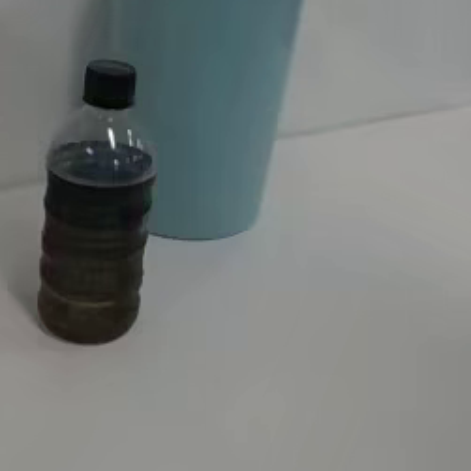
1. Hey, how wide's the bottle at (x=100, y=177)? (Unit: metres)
That'd be about 0.063 metres.
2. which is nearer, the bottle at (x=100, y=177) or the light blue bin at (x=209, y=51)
The bottle is closest.
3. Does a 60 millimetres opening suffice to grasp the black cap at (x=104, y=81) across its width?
Yes.
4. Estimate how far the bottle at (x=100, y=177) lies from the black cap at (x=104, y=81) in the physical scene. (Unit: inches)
Straight line: 2.2 inches.
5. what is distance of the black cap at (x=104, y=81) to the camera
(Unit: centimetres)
Roughly 42.9 centimetres from the viewpoint.
